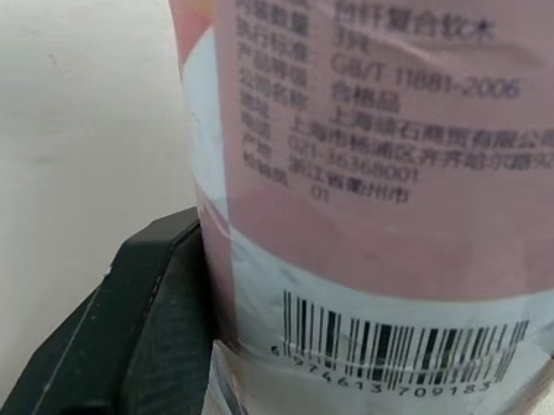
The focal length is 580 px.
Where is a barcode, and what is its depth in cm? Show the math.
Location: (389, 354)
Edge pixels: (283, 333), (511, 360)
Span in pixels = √((511 − 283)² + (360 − 333)²) = 230 px
Real span ≈ 2.6 cm
Distance from the camera = focal length × real span ÷ span in pixels = 580 × 2.6 ÷ 230 = 6.6 cm
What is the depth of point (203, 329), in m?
0.080
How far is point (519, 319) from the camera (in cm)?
6.2
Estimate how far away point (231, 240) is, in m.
0.065
